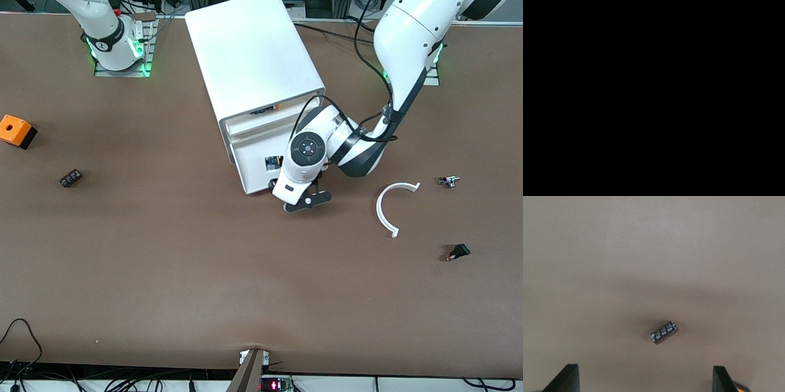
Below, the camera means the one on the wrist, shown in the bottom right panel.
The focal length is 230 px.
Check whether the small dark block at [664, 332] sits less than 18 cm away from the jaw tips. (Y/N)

N

